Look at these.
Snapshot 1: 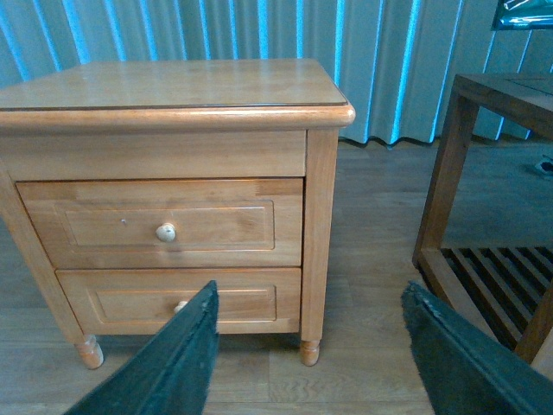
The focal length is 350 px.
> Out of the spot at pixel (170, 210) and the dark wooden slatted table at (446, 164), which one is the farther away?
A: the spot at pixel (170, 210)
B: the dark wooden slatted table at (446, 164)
B
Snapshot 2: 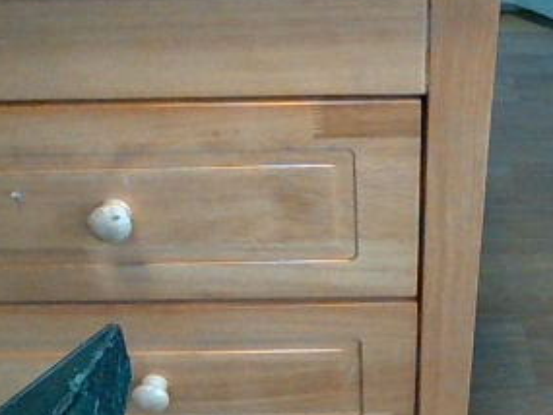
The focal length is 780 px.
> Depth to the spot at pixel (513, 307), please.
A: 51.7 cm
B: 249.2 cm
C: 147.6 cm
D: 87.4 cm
D
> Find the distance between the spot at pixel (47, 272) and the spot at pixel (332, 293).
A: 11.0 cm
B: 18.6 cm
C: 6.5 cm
B
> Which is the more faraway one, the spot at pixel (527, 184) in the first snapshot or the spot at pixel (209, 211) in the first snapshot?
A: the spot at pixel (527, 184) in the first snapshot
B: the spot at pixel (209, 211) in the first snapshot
A
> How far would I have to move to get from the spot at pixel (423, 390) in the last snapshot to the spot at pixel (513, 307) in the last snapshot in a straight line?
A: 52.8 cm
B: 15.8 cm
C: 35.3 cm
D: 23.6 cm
C
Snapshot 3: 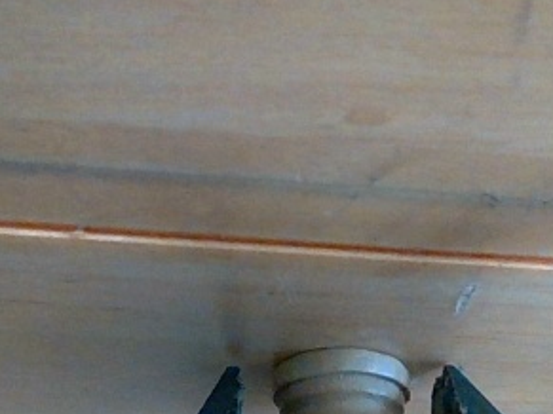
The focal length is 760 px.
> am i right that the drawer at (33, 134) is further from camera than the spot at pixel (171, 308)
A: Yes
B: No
B
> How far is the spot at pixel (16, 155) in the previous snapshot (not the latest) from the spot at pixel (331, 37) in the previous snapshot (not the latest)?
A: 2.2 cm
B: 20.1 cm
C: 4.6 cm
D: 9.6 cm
B
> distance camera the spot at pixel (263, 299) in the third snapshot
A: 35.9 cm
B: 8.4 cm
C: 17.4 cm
B
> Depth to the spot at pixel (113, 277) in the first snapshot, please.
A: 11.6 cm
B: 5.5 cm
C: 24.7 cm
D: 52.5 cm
D
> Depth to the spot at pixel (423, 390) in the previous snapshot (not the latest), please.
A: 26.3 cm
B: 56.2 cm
B
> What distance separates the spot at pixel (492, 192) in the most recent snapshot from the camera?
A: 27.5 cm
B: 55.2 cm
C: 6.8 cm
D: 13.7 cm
C
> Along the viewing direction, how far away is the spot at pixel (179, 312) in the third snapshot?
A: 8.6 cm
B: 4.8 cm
A
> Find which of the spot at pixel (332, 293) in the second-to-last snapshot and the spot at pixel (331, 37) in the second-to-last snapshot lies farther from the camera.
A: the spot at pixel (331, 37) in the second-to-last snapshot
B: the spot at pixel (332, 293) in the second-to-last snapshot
B
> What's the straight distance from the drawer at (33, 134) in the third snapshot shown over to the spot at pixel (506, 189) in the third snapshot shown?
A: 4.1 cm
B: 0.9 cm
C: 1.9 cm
A
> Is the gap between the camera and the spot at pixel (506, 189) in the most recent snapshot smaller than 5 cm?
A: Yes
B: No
B
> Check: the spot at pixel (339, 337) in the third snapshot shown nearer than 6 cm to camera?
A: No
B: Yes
A
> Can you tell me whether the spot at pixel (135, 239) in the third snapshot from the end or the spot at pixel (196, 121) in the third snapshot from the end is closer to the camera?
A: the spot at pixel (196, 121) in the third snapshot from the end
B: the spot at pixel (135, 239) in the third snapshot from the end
A
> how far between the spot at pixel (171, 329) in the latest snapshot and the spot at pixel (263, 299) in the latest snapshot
1.3 cm
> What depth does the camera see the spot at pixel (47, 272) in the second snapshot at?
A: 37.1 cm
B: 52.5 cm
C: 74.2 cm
B
